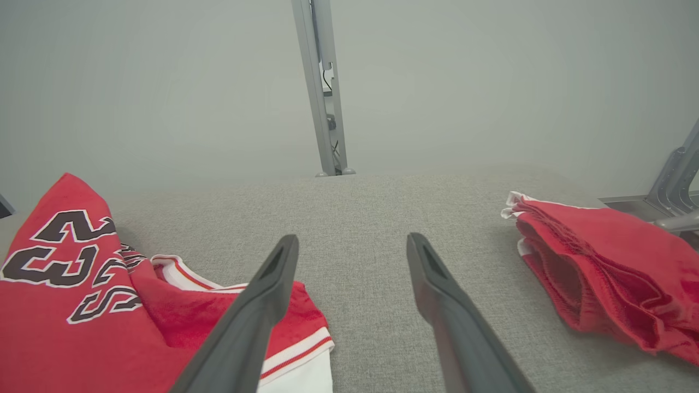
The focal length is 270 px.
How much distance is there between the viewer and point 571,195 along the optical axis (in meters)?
0.354

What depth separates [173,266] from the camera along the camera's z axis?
270 millimetres

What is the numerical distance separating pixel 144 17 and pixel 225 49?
0.559 feet

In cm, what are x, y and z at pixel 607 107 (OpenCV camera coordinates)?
(65.7, -28.2, 65.4)

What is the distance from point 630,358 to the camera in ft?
0.564

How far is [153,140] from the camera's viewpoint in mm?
689

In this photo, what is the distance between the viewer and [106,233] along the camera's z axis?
0.243 meters

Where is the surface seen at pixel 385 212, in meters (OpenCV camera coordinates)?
(0.045, -0.008, 0.333)

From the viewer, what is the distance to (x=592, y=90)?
633 millimetres

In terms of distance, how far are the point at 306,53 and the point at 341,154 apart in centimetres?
25.1

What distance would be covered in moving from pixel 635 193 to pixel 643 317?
0.974 meters

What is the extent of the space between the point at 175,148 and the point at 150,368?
2.258 ft

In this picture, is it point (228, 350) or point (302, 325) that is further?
point (302, 325)

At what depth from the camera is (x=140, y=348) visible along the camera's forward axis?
0.175 m

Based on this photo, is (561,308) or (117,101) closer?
(561,308)

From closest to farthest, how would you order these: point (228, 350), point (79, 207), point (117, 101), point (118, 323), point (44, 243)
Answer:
point (228, 350) → point (118, 323) → point (44, 243) → point (79, 207) → point (117, 101)

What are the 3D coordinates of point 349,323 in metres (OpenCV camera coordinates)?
(0.001, 0.082, 0.211)

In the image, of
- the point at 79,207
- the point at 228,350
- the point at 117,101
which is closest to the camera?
the point at 228,350

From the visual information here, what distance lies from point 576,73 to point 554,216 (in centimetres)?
64.6

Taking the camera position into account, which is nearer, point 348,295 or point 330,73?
point 348,295

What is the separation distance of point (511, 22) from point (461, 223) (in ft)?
1.784

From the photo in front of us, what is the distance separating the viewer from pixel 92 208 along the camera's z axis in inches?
10.72

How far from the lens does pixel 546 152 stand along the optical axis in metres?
0.729
